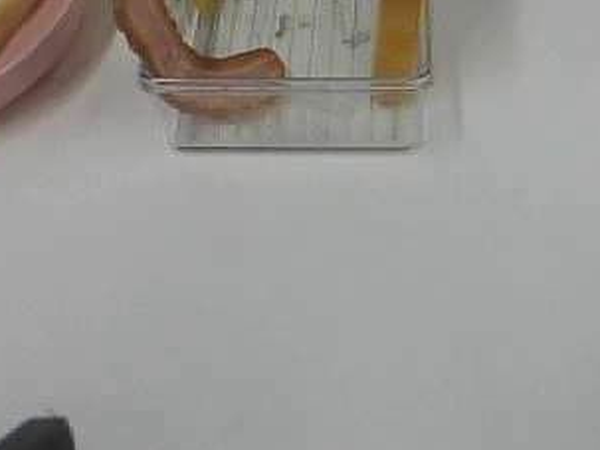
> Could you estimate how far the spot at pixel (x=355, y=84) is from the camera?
448 mm
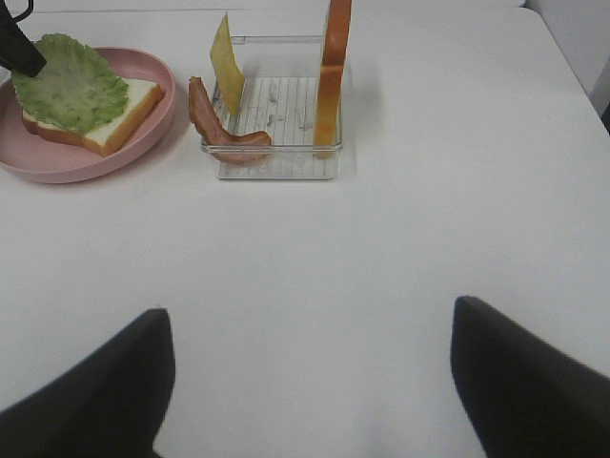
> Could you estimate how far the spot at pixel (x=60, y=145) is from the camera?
509 mm
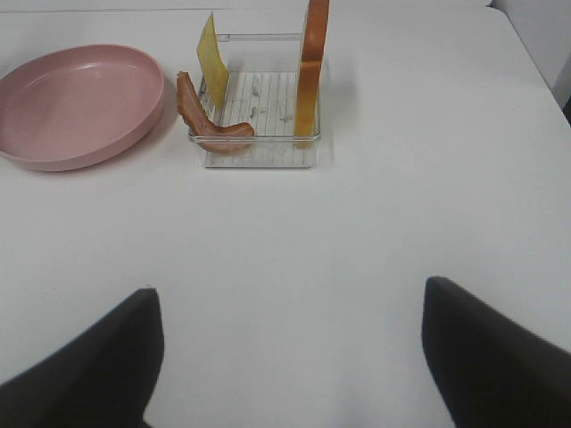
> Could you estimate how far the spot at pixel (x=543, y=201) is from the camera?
438 mm
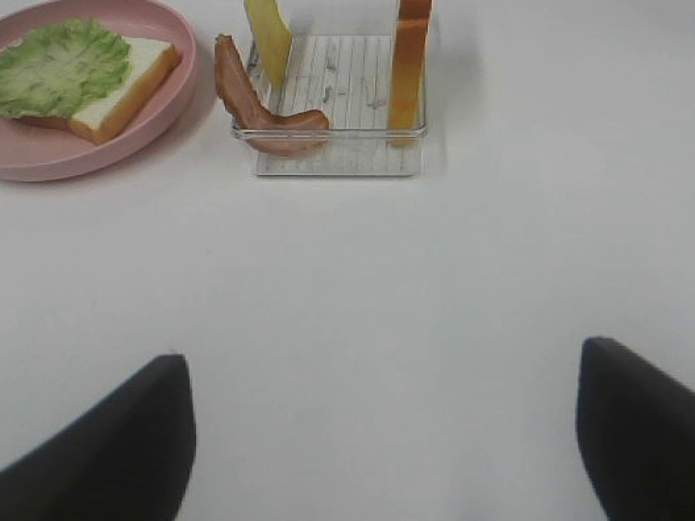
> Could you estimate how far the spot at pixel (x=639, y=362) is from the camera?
106 mm
